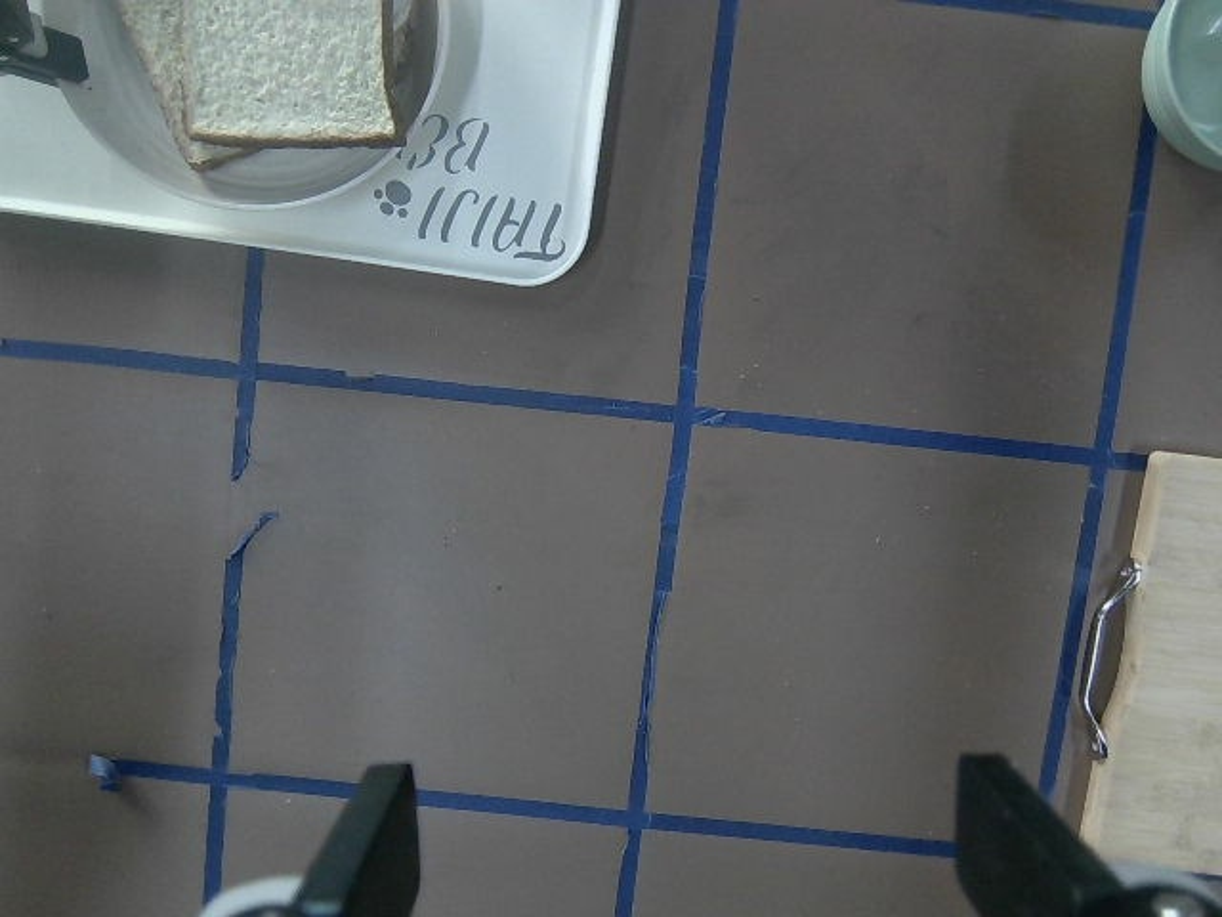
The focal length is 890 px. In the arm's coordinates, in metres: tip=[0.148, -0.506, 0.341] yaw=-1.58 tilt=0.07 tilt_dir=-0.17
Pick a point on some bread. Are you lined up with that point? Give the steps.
Bread: at (281, 71)
Where the gripper would land: (635, 546)
Error right in the image ≈ -0.164 m
Error up in the image ≈ 0.236 m
Image right, in the arm's axes = (cos(yaw), sin(yaw)) = (cos(-1.58), sin(-1.58)) = (-0.009, -1.000)
Image up, in the arm's axes = (-sin(yaw), cos(yaw)) = (1.000, -0.009)
Move = error right · image right + error up · image up = -0.164 · (-0.009, -1.000) + 0.236 · (1.000, -0.009) = (0.237, 0.162) m
New position = tip + move = (0.148, -0.506) + (0.237, 0.162) = (0.385, -0.344) m
Length of the move = √(0.237² + 0.162²) = 0.287 m
Lined up (within 0.02 m)? 0.287 ≥ 0.02, so no
